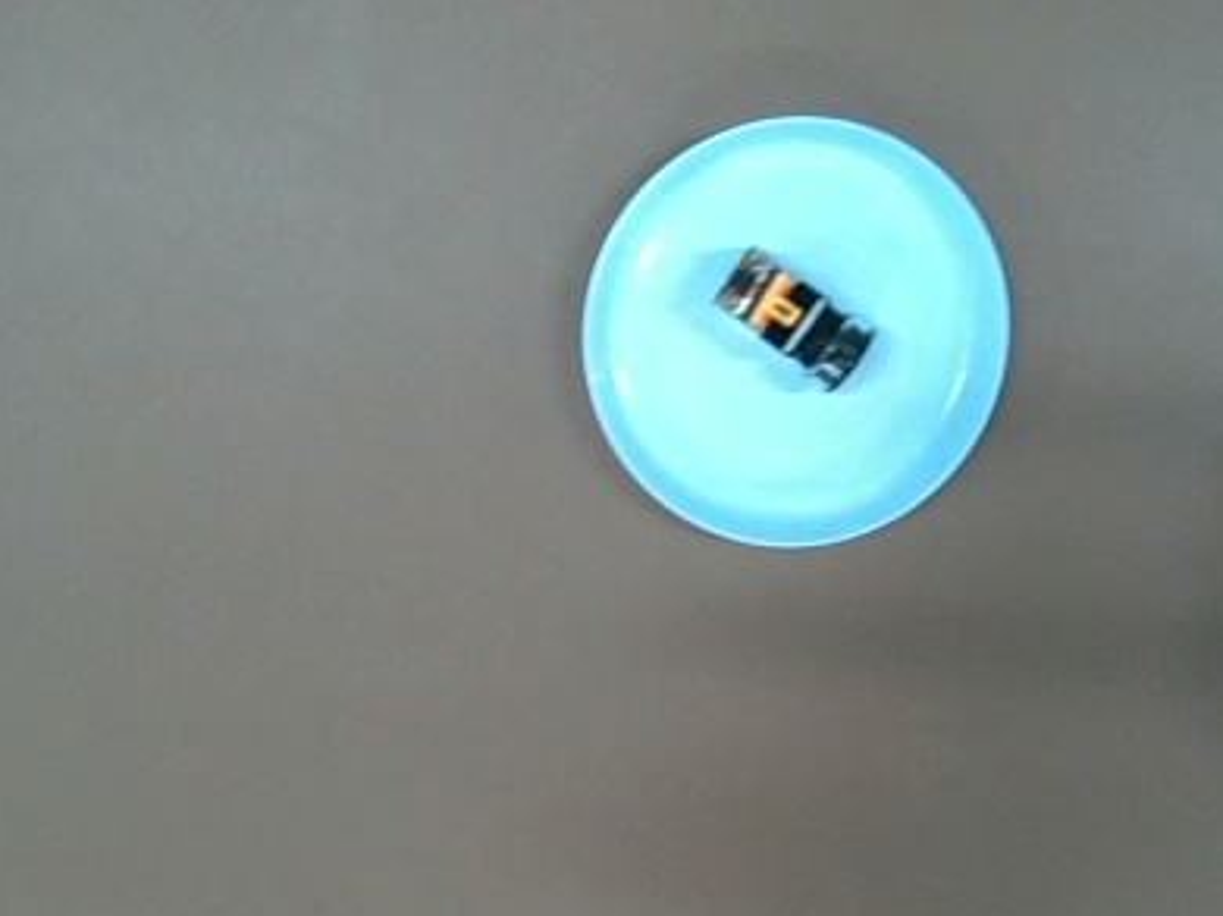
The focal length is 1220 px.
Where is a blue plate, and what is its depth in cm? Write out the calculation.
Location: (798, 456)
Edges: (794, 117), (794, 547)
Apparent span = 547 - 117 = 430 px
Real span ≈ 18.7 cm
Distance from the camera = focal length * real span / apparent span = 1220 * 18.7 / 430 = 53.1 cm
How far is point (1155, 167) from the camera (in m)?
0.531
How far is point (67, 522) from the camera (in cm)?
58.2
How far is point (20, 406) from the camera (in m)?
0.568
